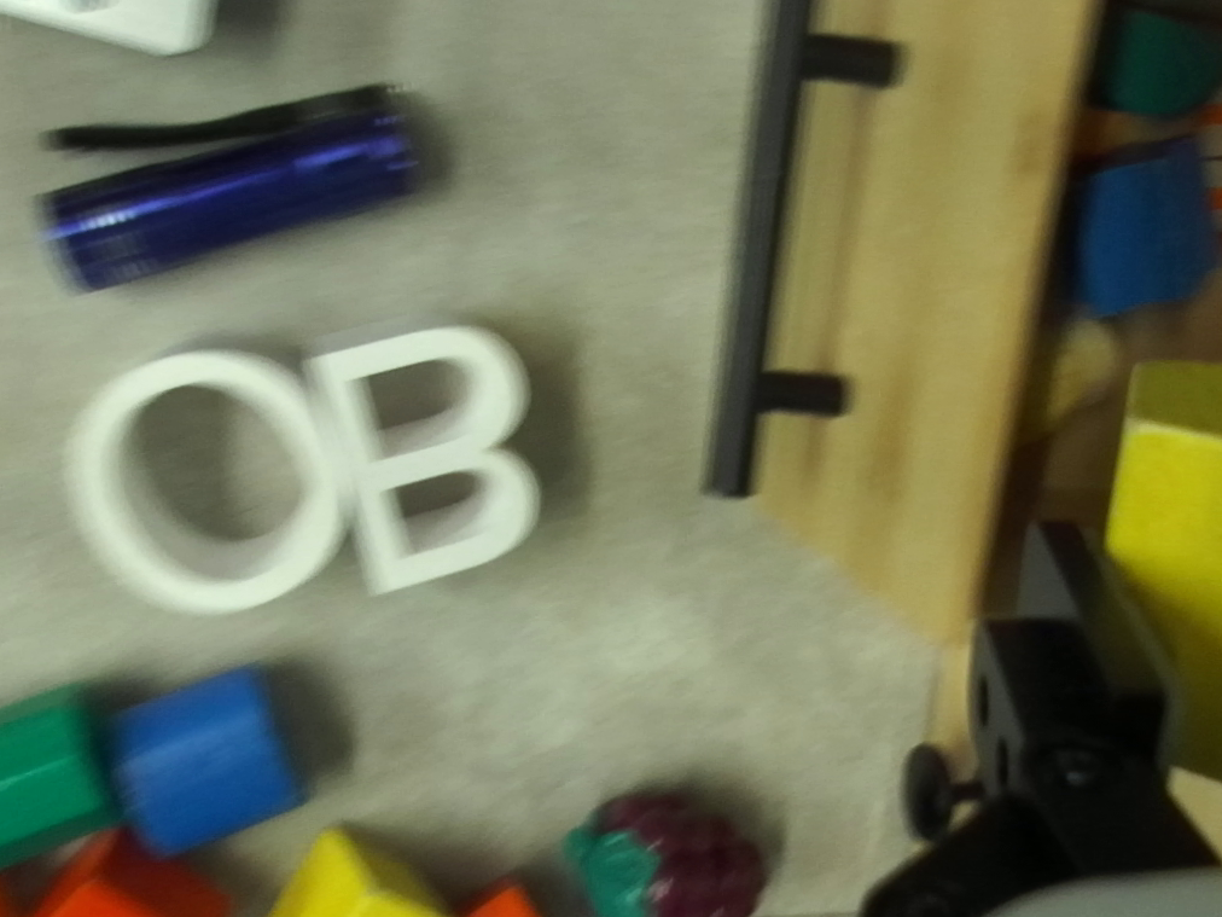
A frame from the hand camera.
**To carry the blue block near (204, 773) over to the green block near (11, 787), should the arm head toward the right side of the frame?**
No.

**Suppose the frame gets spun around a half turn. Would the blue block near (204, 773) then be to the right or left of the green block near (11, 787)?**
Left.

**Printing this photo line by line beginning at the top, would the red block near (132, 913) start printing earlier than the blue block near (204, 773)?**
No.

